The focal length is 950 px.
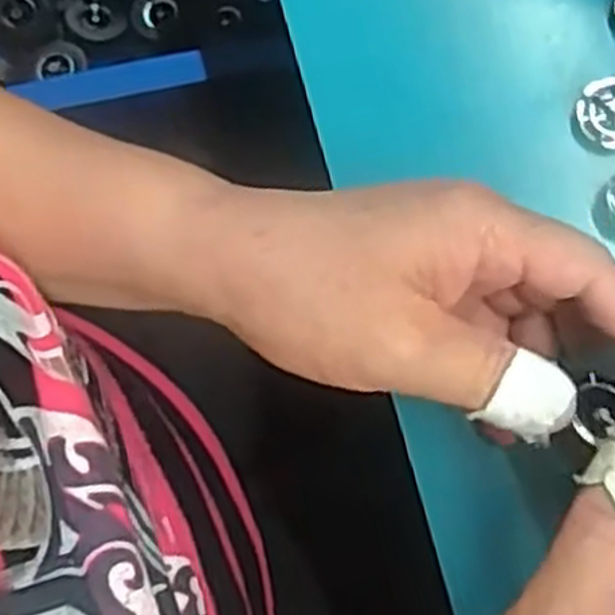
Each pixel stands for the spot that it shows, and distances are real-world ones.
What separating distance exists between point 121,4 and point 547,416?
16.73 inches

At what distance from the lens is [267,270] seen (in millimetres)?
263

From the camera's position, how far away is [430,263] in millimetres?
259

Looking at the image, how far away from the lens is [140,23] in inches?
22.82

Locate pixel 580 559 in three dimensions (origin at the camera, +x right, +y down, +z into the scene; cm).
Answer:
(7.1, 6.5, 24.8)

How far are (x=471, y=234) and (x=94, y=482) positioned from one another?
12.6 centimetres

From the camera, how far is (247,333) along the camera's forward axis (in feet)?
0.890

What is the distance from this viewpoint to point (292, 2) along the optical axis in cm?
39.7

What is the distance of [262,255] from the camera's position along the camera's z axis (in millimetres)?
264

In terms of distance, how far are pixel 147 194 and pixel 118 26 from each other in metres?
0.342

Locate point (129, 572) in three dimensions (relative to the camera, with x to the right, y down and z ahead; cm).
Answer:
(-4.7, 7.1, 28.1)

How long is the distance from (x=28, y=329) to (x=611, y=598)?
0.570 ft

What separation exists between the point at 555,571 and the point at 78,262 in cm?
16.4

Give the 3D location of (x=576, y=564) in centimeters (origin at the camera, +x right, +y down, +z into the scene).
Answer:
(7.0, 6.6, 24.8)

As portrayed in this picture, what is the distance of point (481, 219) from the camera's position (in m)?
0.261

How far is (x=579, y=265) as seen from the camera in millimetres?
266

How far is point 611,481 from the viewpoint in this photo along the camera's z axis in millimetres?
254

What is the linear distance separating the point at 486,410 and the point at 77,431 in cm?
11.5
